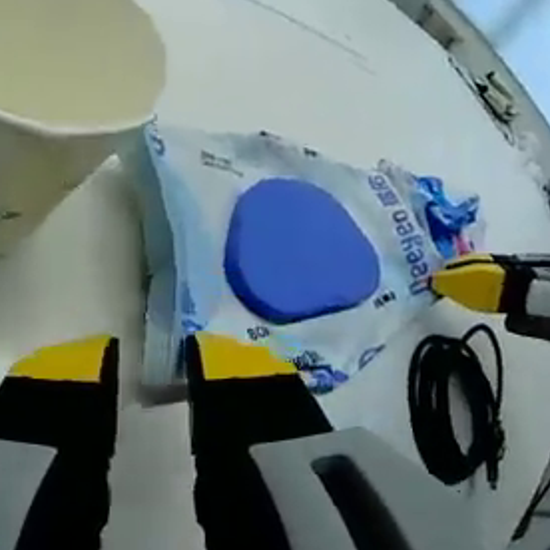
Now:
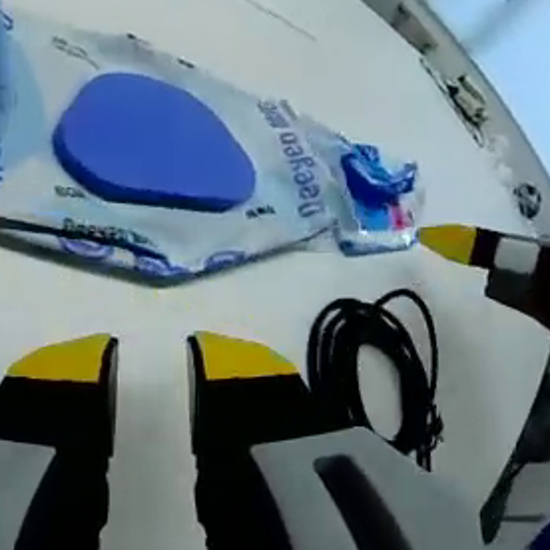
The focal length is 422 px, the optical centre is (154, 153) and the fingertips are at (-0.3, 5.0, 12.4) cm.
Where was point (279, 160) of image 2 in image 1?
[394, 241]
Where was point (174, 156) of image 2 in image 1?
[321, 262]
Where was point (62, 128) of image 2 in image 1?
[233, 259]
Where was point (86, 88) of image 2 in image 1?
[239, 205]
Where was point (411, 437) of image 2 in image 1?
[480, 450]
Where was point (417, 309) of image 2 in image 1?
[488, 340]
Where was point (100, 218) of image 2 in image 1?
[283, 347]
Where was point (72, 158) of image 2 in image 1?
[249, 291]
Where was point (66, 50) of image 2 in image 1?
[214, 165]
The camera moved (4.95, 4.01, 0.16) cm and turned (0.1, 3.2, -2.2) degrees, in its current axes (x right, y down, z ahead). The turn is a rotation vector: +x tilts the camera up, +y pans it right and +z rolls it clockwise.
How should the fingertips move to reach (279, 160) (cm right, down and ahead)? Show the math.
Same point in image 1: (394, 241)
Lens distortion: too large to triangulate
Estimated depth ≈ 24.0 cm
Right of the camera ≈ 7.3 cm
Down from the camera ≈ 0.4 cm
From the fingertips = (right, down, depth) - fingertips = (7.3, 0.4, 24.0) - (-0.3, 5.0, 12.4) = (7.6, -4.6, 11.6) cm
Is that point where the fingertips would close? no
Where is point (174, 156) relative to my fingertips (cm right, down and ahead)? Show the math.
Same point in image 1: (321, 262)
Lens distortion: too large to triangulate
Estimated depth ≈ 19.6 cm
Right of the camera = (x - centre x) · depth / focal length = (174 - 154) · 19.6 / 422 = 0.9 cm
Down from the camera = (y - centre y) · depth / focal length = (156 - 153) · 19.6 / 422 = 0.1 cm
From the fingertips = (right, down, depth) - fingertips = (0.9, 0.1, 19.6) - (-0.3, 5.0, 12.4) = (1.2, -4.9, 7.2) cm
Is that point where the fingertips would close? no
